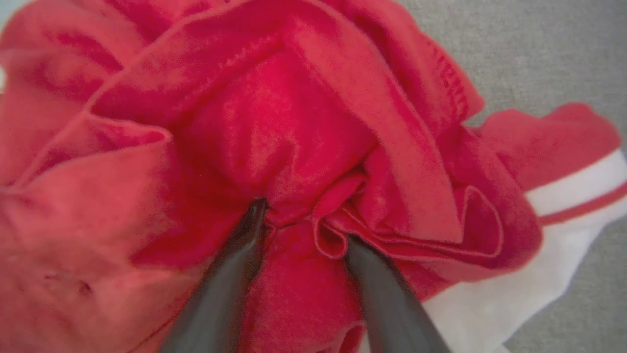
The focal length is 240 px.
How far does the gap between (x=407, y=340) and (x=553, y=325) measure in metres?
0.100

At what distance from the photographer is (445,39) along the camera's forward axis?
133mm

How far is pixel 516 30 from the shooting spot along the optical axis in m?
0.133

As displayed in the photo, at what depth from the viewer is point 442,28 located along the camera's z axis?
0.135 m

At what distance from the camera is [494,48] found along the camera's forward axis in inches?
5.12

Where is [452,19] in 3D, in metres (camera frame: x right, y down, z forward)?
(0.081, -0.087, 0.136)

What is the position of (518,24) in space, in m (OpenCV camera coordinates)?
(0.120, -0.085, 0.134)

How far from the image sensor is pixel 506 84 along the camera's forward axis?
124mm

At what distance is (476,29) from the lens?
13.4cm

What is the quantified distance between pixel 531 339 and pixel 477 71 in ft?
0.426

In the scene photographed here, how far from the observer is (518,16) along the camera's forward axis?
13.6cm

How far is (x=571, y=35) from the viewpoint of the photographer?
0.131 metres

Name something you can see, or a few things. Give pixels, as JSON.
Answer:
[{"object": "red folds", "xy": [275, 127]}]
